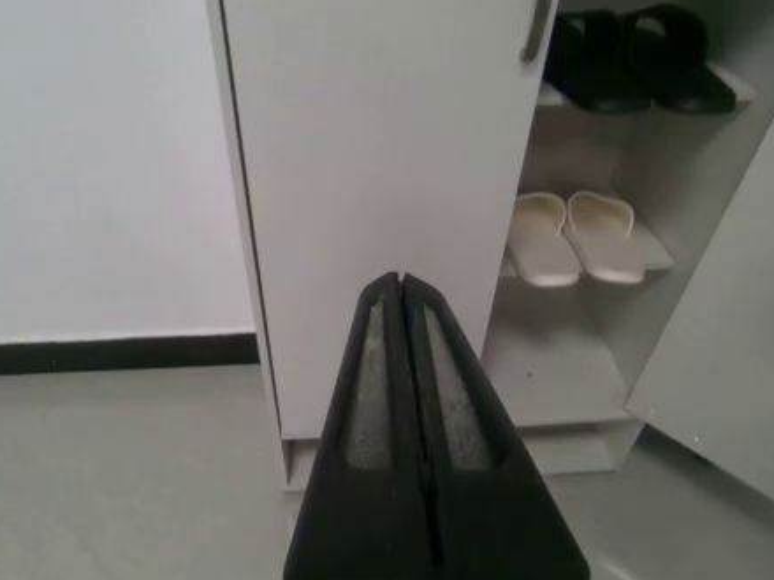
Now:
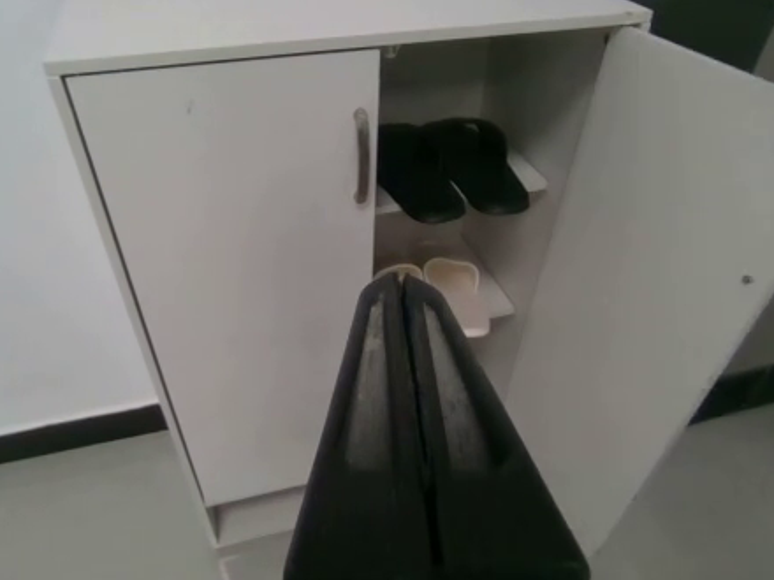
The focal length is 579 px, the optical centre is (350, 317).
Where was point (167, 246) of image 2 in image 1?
[293, 83]
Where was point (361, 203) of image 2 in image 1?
[528, 63]
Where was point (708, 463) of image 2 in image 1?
out of view
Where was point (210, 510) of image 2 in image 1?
[285, 444]
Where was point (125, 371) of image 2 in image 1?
[223, 296]
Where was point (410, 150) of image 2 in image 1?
[577, 47]
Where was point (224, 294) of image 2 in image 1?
[347, 162]
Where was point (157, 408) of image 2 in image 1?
[252, 336]
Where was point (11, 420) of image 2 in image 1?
[99, 327]
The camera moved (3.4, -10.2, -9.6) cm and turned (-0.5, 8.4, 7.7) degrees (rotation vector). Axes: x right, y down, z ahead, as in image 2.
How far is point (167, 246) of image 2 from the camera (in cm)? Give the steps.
Same point in image 1: (293, 83)
Lens distortion: small
With the camera's turn undone = (293, 83) rotated by (0.5, -8.4, -7.7) degrees = (173, 86)
Disparity in y = 86 − 246 = -160 px
Pixels from centre = 86 − 317 = -231 px
Depth = (focal length × move down − pixels from centre × move ahead) ÷ disparity = (579 × (-10.2) − (-231) × (-9.6)) ÷ (-160) = (-5905.8 − 2217.6) ÷ (-160) = -8123.4 ÷ (-160) = 50.8 cm
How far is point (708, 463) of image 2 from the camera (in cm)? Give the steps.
Same point in image 1: out of view, so can't triangulate
Estimated depth ≈ 106.5 cm
